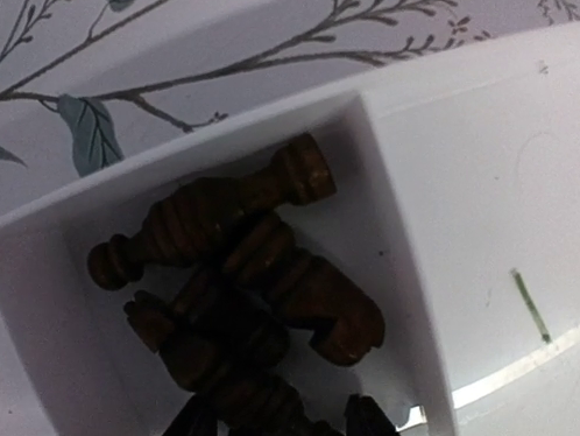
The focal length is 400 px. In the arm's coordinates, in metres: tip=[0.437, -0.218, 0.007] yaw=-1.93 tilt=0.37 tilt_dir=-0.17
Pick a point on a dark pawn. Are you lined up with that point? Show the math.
Dark pawn: pixel (249, 398)
Where the gripper would land: (282, 413)
Offset right in the picture ≈ -0.006 m
Offset up in the picture ≈ 0.012 m
Picture right, in the arm's axes = (cos(yaw), sin(yaw)) = (cos(-1.93), sin(-1.93)) = (-0.352, -0.936)
Picture up, in the arm's axes = (-sin(yaw), cos(yaw)) = (0.936, -0.352)
Move = offset right × picture right + offset up × picture up = -0.006 × (-0.352, -0.936) + 0.012 × (0.936, -0.352) = (0.013, 0.001) m
New position = tip + move = (0.437, -0.218) + (0.013, 0.001) = (0.450, -0.217) m
Distance to move = √(0.013² + 0.001²) = 0.013 m
Lined up (within 0.02 m)? 0.013 < 0.02, so yes
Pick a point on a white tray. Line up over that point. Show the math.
White tray: pixel (487, 160)
Where the gripper would land: (282, 413)
Offset right in the picture ≈ 0.050 m
Offset up in the picture ≈ 0.064 m
Picture right, in the arm's axes = (cos(yaw), sin(yaw)) = (cos(-1.93), sin(-1.93)) = (-0.352, -0.936)
Picture up, in the arm's axes = (-sin(yaw), cos(yaw)) = (0.936, -0.352)
Move = offset right × picture right + offset up × picture up = 0.050 × (-0.352, -0.936) + 0.064 × (0.936, -0.352) = (0.042, -0.069) m
New position = tip + move = (0.437, -0.218) + (0.042, -0.069) = (0.479, -0.287) m
Distance to move = √(0.042² + (-0.069)²) = 0.081 m
Lined up to begin with (within 0.02 m)? 0.081 ≥ 0.02, so no
